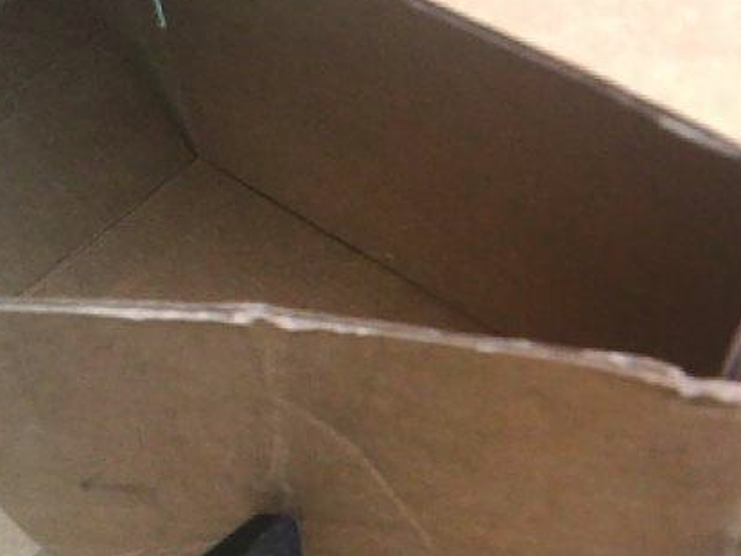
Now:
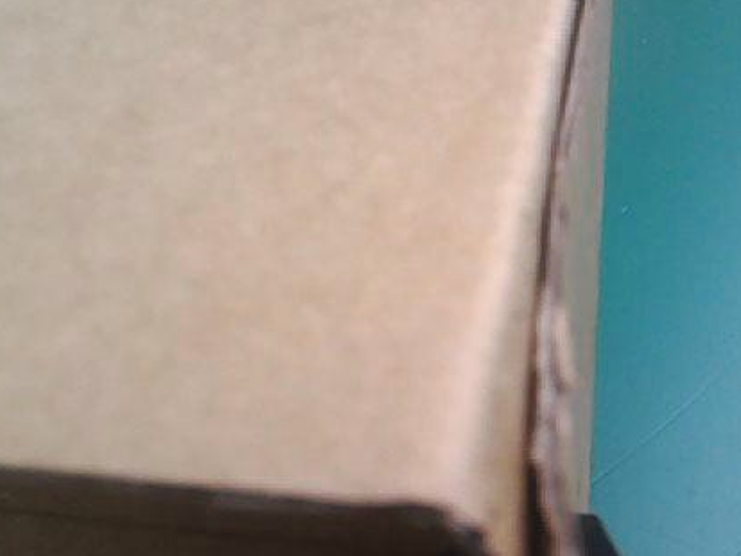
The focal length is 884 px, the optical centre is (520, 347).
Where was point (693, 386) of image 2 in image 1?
out of view
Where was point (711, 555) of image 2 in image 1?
out of view
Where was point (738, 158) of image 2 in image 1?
out of view
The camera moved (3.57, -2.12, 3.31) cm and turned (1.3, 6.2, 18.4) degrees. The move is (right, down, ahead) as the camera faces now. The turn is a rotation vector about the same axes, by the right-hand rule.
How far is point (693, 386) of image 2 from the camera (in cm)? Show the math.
Match in image 1: out of view, so can't triangulate
Depth ≈ 27.0 cm
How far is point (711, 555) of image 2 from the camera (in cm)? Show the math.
Match in image 1: out of view, so can't triangulate
Depth ≈ 24.2 cm
